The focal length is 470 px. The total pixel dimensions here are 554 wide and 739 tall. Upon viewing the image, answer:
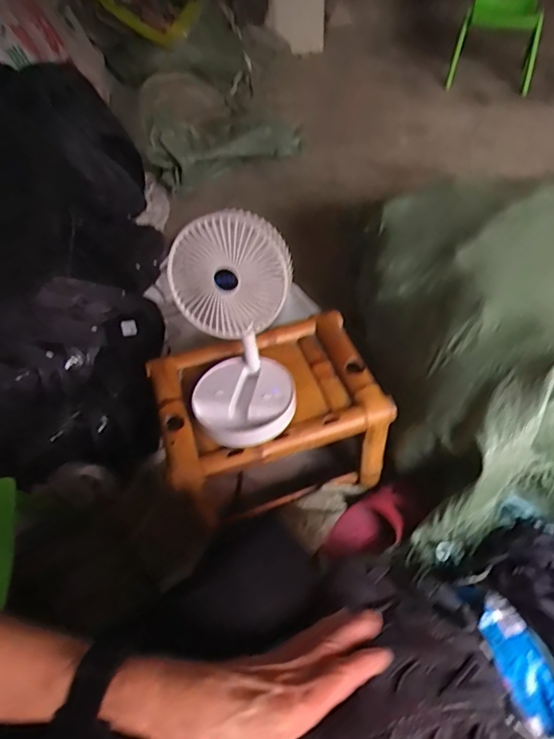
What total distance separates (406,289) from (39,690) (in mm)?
823

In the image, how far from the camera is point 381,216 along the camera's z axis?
105.0cm

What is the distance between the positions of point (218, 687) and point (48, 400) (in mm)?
688

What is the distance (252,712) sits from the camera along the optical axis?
279 millimetres

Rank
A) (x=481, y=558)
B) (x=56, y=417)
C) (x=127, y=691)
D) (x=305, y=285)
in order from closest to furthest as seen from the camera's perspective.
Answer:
(x=127, y=691) < (x=481, y=558) < (x=56, y=417) < (x=305, y=285)

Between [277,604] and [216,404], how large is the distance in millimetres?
413

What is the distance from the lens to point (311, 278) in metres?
1.402

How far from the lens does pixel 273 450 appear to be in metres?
0.714

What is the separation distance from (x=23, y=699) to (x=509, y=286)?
781 millimetres

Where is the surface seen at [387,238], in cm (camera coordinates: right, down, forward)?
(23.6, -28.1, 101.5)

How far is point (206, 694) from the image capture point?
279 mm

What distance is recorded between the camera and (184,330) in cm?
123.2

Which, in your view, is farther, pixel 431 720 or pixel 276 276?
pixel 276 276

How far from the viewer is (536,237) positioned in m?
0.807

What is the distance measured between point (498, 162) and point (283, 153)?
2.860 ft

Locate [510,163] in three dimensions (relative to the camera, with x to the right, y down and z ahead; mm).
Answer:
(920, -809, 1863)

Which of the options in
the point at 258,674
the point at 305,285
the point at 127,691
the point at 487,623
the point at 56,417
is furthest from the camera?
the point at 305,285

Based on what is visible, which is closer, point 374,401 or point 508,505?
point 374,401

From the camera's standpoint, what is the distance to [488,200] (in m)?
0.912

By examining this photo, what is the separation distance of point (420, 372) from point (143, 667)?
0.620 metres

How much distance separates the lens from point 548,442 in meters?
0.698

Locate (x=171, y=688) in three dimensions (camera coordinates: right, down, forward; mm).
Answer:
(-62, 186, 277)
